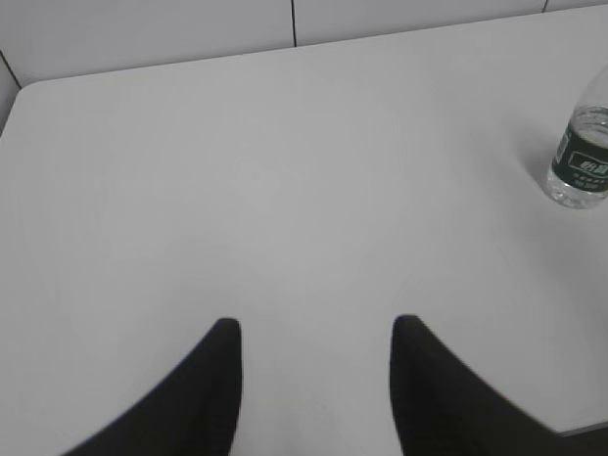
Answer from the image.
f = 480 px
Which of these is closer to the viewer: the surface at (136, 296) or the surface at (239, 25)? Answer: The surface at (136, 296).
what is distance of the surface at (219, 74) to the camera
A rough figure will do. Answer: 0.67 meters.
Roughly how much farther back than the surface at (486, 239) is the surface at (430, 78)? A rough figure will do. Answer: 0.18 meters.
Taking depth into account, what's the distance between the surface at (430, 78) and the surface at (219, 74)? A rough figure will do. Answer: 0.29 meters.
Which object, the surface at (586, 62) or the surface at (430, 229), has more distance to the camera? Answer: The surface at (586, 62).
